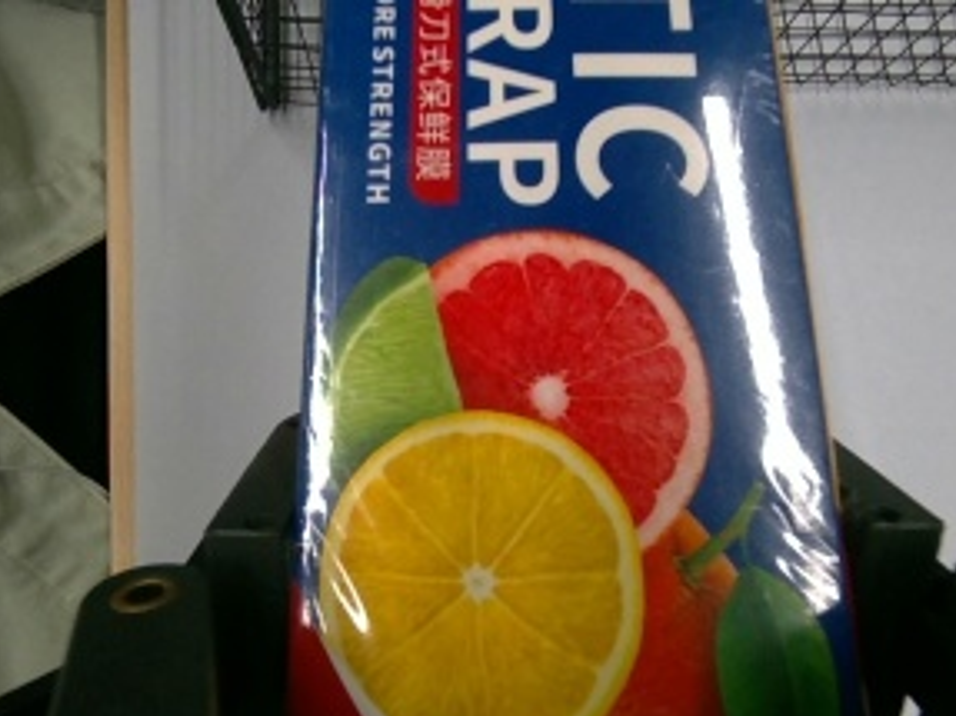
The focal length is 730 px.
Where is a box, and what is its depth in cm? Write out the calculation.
Location: (574, 637)
Opposite edges: (304, 399), (821, 399)
Size in pixels = 821 - 304 = 517 px
Physical size ≈ 5.2 cm
Distance = focal length * physical size / size in pixels = 730 * 5.2 / 517 = 7.3 cm
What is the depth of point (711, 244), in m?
0.076
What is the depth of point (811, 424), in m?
0.071
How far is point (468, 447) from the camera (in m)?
0.071
